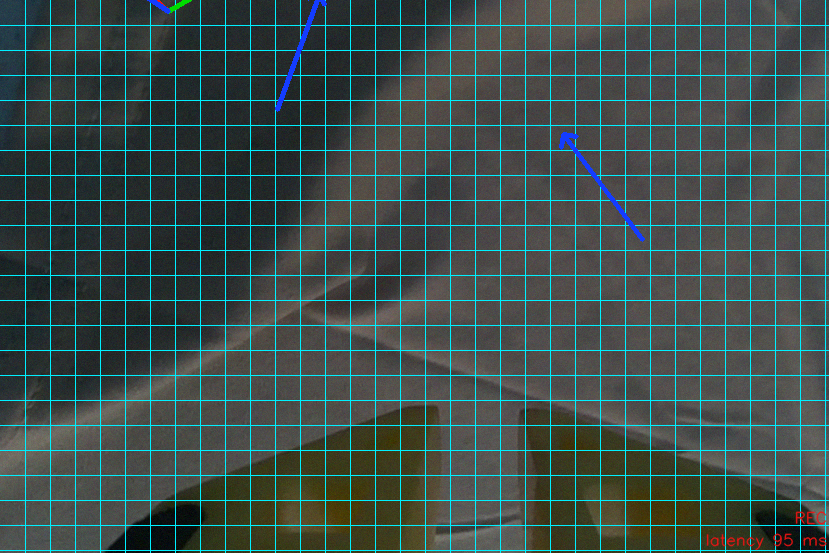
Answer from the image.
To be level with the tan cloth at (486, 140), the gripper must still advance 6.2 centimeters.
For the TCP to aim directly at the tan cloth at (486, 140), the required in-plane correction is 0.1 centimeters to the right and 2.2 centimeters up.
